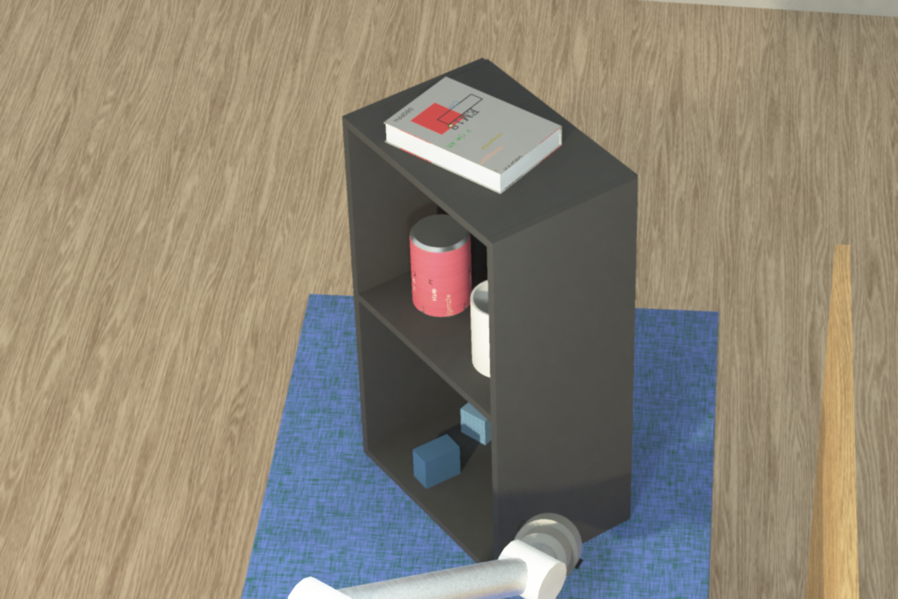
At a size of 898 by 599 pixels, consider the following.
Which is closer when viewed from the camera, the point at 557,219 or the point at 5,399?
the point at 557,219

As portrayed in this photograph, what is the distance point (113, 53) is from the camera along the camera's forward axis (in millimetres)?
5606

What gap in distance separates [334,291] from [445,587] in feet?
6.98

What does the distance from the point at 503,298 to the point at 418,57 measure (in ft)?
8.60

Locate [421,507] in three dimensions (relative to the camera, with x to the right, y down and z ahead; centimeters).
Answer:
(-3.6, 26.8, 338.8)

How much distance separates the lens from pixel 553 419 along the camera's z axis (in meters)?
3.17

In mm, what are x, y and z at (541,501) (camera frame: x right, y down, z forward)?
(114, 248, 3236)

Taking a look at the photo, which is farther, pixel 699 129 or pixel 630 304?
pixel 699 129

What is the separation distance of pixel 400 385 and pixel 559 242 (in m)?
0.50

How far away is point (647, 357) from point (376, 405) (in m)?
0.41

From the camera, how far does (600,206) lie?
3009 mm

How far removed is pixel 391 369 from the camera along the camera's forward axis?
11.174 feet

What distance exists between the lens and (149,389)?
4759 millimetres

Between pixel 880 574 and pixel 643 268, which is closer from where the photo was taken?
pixel 880 574

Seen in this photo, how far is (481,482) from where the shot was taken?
11.181ft

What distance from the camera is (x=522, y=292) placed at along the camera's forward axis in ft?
9.87

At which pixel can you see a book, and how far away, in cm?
[473,134], 305.0 cm

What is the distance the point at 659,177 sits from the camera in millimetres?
5212
